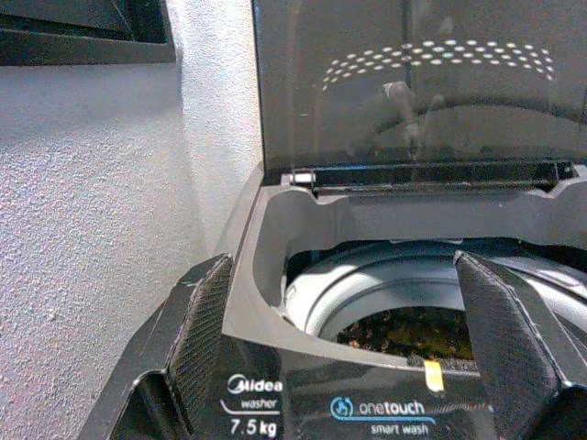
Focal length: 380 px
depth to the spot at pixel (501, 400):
0.08 m
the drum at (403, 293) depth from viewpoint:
0.58 m
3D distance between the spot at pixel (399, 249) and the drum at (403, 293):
0.08 m
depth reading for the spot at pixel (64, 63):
0.33 m
